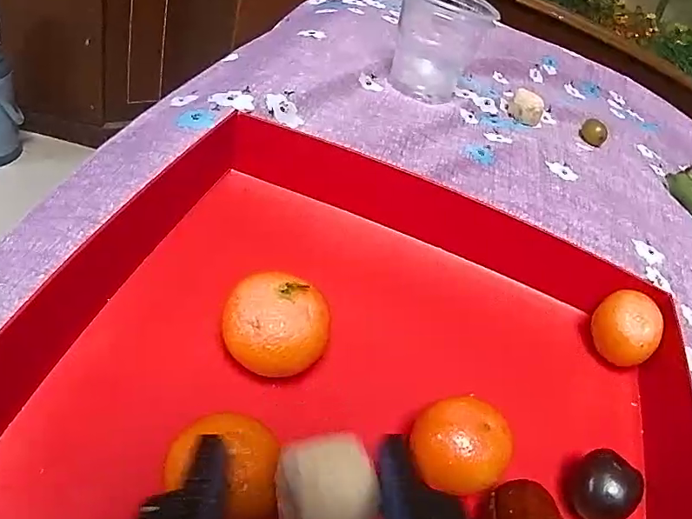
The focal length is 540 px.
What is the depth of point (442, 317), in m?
0.22
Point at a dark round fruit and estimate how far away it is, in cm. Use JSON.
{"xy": [602, 483], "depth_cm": 15.5}
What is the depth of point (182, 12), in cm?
128.7
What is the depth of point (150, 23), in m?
1.27
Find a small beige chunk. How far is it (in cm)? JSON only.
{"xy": [327, 483], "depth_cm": 10.9}
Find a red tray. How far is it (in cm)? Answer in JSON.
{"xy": [36, 460], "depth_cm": 14.4}
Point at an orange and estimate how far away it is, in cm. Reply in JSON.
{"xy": [273, 315], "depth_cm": 16.7}
